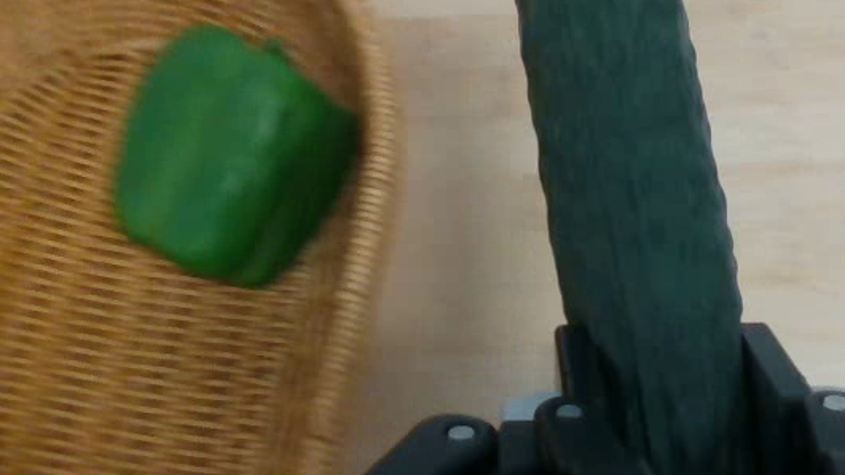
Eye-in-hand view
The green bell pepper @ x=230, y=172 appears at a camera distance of 31.2 centimeters.
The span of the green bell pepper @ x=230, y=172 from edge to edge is 7.4 centimeters.
